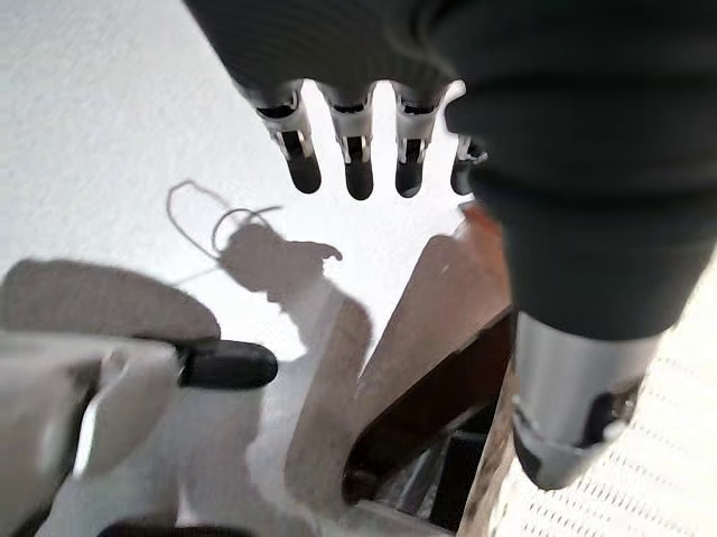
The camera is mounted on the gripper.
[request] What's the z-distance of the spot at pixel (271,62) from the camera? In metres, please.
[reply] Roughly 0.077 metres from the viewpoint.
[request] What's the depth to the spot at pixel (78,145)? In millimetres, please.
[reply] 472 millimetres or so.
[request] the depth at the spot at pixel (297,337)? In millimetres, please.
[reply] Depth: 538 millimetres.
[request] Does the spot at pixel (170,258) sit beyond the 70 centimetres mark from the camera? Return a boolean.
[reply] false
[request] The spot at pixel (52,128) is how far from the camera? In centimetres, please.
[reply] Around 46.5 centimetres.
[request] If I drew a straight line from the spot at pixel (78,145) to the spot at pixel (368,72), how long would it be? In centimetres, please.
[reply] I get 57.1 centimetres.
